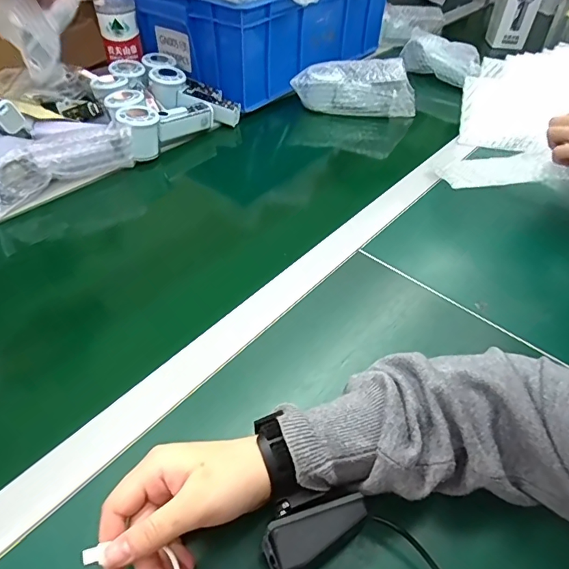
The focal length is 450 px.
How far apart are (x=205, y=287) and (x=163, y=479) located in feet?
2.55

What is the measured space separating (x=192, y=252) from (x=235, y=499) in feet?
2.55

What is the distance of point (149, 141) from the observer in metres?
0.63

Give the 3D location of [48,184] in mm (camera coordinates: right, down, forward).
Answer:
(-299, -126, 576)

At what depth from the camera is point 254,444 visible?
29.7 centimetres

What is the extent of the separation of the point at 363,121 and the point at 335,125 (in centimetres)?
4.9

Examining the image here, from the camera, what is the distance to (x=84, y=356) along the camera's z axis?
1.01m

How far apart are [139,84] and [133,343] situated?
22.17 inches

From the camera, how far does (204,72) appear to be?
768 mm

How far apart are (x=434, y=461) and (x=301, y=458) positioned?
0.297ft

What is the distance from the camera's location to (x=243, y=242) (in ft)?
3.25

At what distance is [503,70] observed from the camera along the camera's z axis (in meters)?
0.74

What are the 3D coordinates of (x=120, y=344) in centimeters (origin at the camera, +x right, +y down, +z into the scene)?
(-37.1, 13.5, 102.9)

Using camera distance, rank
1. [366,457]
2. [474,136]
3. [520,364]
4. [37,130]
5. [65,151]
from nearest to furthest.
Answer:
[366,457] < [520,364] < [65,151] < [37,130] < [474,136]

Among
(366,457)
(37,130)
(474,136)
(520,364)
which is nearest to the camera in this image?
(366,457)

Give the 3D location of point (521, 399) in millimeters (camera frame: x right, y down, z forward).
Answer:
(165, 80, 316)

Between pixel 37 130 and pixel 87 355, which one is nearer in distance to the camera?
pixel 37 130

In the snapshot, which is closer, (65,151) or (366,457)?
(366,457)

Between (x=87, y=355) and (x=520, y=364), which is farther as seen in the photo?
(x=87, y=355)

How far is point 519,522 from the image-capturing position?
321 millimetres

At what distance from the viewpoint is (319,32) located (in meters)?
0.84

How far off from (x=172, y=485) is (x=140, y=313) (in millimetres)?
793

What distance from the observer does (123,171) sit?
64.6 centimetres
